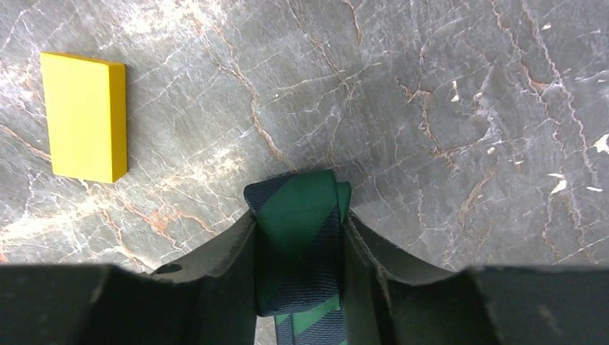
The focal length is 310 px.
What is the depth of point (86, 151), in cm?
12.9
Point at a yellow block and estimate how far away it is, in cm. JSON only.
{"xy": [83, 80], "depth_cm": 11.9}
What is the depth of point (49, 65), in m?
0.117
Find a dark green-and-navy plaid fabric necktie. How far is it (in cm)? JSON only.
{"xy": [299, 203], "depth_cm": 12.1}
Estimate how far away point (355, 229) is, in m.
0.107
